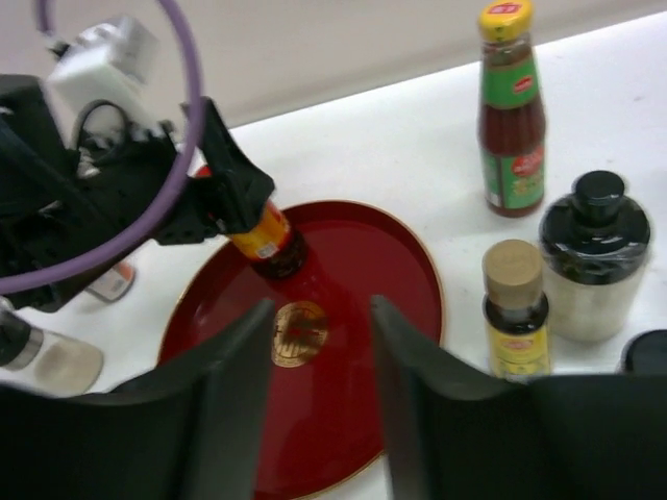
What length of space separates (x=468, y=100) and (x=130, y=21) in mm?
388

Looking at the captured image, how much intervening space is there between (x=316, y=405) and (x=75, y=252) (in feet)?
0.745

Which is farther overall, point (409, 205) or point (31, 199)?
point (409, 205)

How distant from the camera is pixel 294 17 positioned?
1.825 feet

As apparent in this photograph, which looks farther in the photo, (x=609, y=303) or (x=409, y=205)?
(x=409, y=205)

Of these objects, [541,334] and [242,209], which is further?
[242,209]

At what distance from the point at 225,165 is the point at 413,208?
222mm

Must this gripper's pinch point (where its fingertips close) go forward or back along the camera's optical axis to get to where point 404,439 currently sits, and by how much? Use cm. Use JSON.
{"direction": "back", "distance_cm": 6.7}

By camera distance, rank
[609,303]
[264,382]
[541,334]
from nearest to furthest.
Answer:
[264,382] → [541,334] → [609,303]

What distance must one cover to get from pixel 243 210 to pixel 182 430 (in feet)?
0.819

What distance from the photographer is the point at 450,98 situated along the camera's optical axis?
20.51 inches

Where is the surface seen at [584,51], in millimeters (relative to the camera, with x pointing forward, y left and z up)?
(480, -295, 240)

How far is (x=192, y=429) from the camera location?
70mm

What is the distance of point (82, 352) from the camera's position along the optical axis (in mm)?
473

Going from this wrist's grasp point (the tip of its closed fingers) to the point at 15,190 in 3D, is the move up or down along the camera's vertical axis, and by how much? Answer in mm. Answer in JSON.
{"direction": "up", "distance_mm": 50}

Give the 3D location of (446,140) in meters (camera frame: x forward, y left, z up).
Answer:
(0.483, -0.131, 0.134)

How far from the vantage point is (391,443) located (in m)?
0.104

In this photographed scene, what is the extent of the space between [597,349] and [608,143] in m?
0.216

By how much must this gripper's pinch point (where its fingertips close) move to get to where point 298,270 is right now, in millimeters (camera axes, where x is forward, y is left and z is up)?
(297, 35, 1)

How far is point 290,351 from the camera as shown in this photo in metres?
0.398

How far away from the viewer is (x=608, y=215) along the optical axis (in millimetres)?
218

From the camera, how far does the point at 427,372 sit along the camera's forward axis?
0.078 meters

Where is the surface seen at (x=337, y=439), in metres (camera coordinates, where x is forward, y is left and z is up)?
(0.334, -0.001, -0.152)

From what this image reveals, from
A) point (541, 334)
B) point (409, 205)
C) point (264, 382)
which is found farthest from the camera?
point (409, 205)

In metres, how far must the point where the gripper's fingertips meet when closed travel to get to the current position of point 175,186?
0.156

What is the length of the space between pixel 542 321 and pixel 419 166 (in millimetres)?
285

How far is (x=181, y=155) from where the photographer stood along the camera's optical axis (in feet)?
0.851
